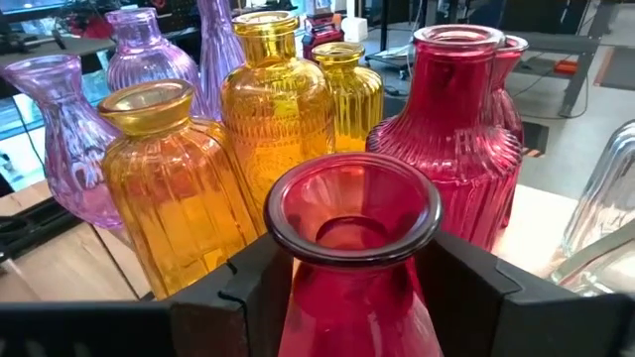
### the red vase seen at (x=463, y=152) or the amber vase seen at (x=279, y=105) closer to fingers
the red vase

### Along the tool's pointing axis, how far past the tip is the yellow vase seen at (x=184, y=204)?
23 mm

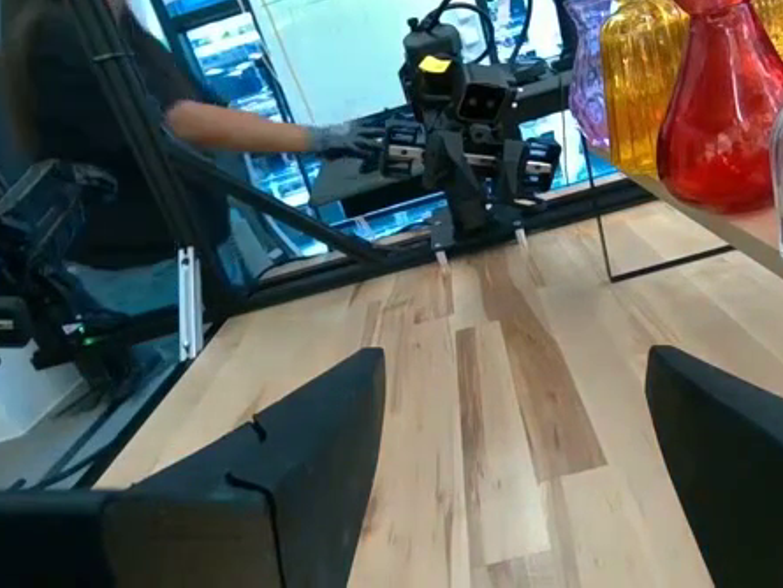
### the red vase seen at (x=734, y=85) or the yellow vase seen at (x=650, y=23) closer to fingers
the red vase

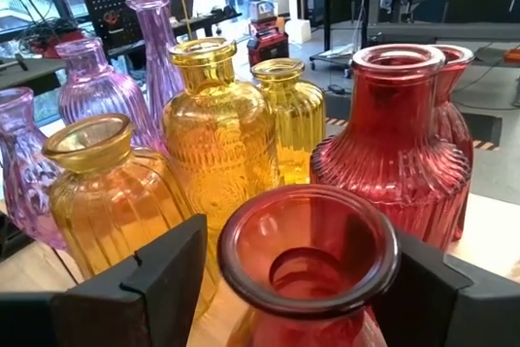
### the red vase seen at (x=309, y=248) or the yellow vase seen at (x=117, y=197) closer to fingers
the red vase

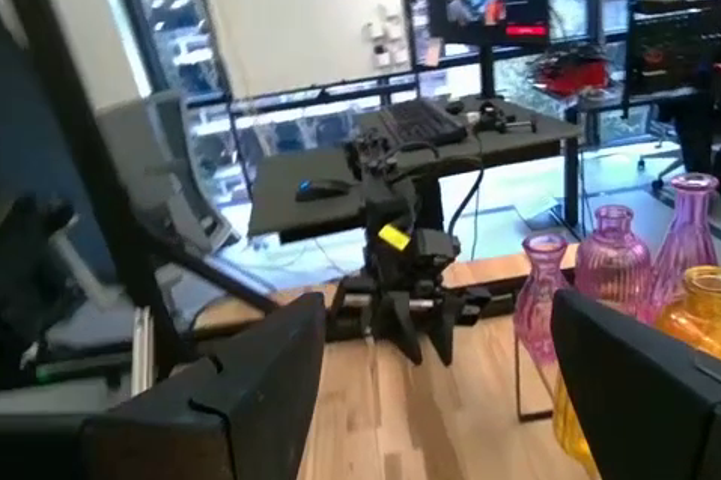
### the pink vase seen at (x=544, y=247) or the amber vase seen at (x=705, y=319) closer to fingers
the amber vase

